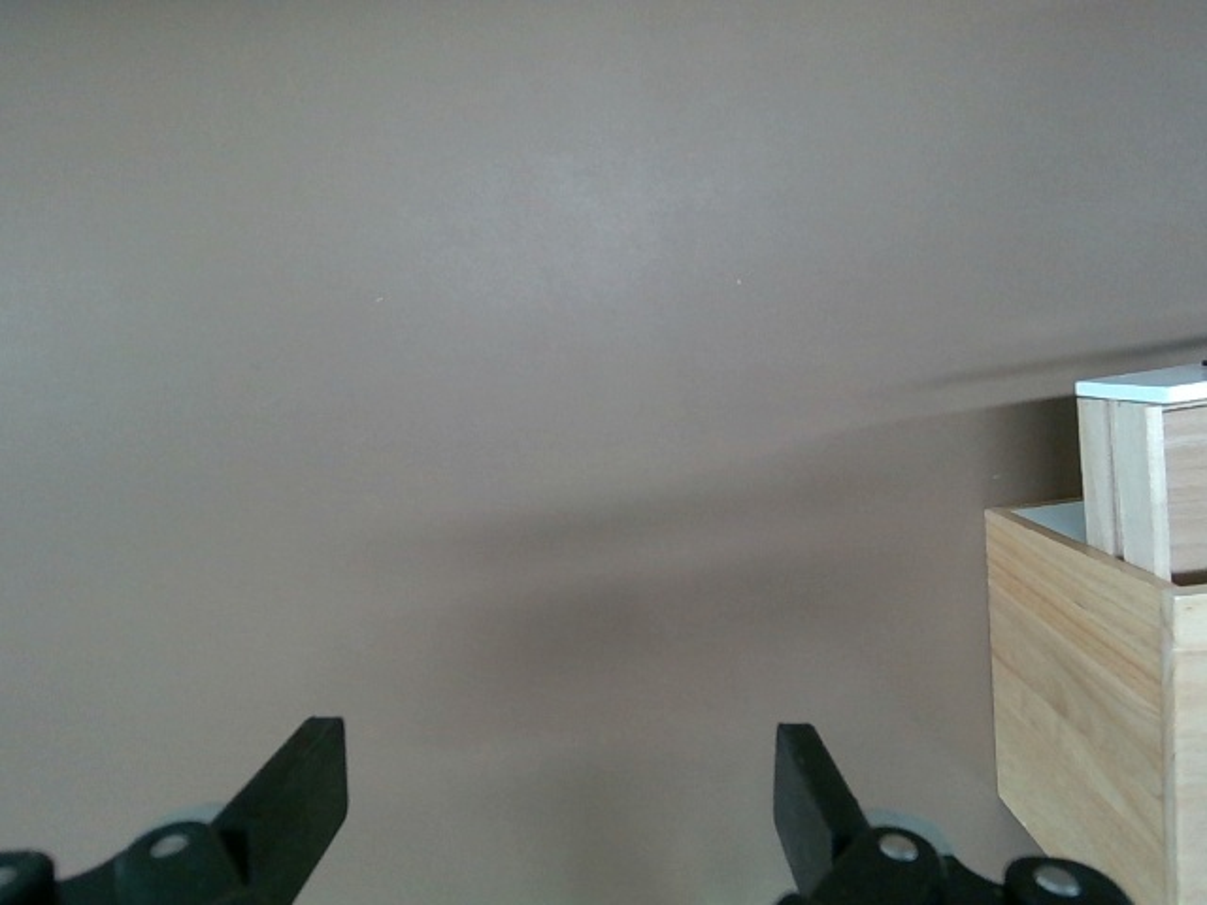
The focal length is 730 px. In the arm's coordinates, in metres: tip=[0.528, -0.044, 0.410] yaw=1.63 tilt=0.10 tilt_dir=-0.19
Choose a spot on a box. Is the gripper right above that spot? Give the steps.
Box: at (1096, 640)
Where the gripper would land: (609, 441)
Error right in the picture ~ 0.302 m
Error up in the picture ~ -0.109 m
Picture right, in the arm's axes = (cos(yaw), sin(yaw)) = (cos(1.63), sin(1.63)) = (-0.059, 0.998)
Picture up, in the arm's axes = (-sin(yaw), cos(yaw)) = (-0.998, -0.059)
Move = error right * picture right + error up * picture up = 0.302 * (-0.059, 0.998) + (-0.109) * (-0.998, -0.059) = (0.091, 0.308) m
Goal = tip + move = (0.528, -0.044) + (0.091, 0.308) = (0.619, 0.264) m
Length of the move = sqrt(0.091**2 + 0.308**2) = 0.321 m
Lined up (within 0.02 m)? 0.321 >= 0.02, so no
